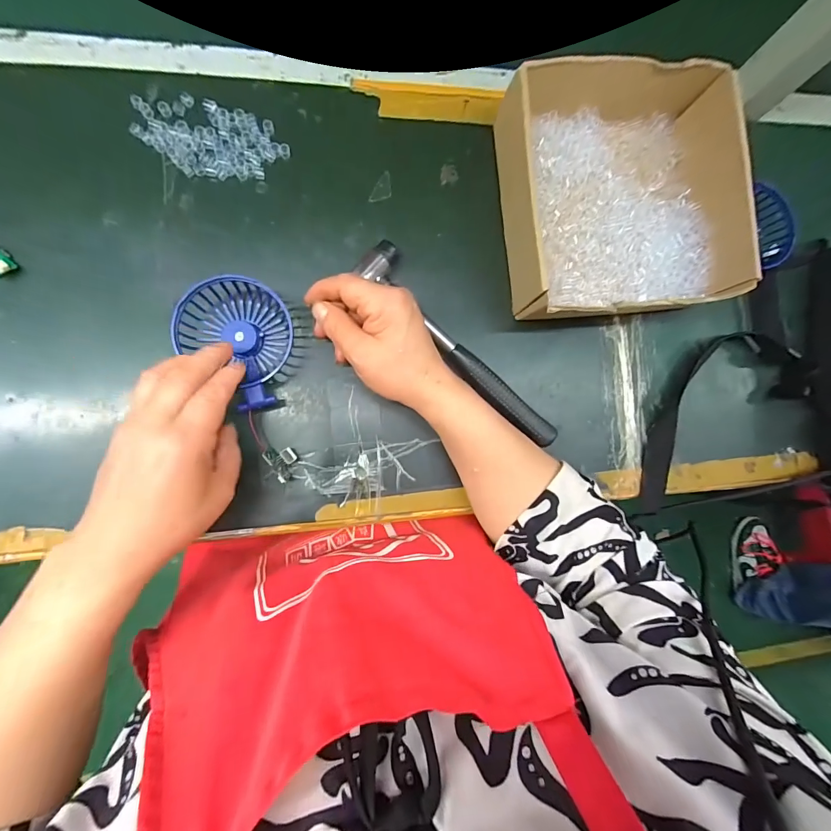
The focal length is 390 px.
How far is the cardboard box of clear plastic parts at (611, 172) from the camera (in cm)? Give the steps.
Opposite edges: (498, 187), (752, 187)
Physical span: about 23.6 cm
Span in pixels = 752 - 498 = 254 px
Distance = focal length * physical span / span in pixels = 390 * 23.6 / 254 = 36.2 cm
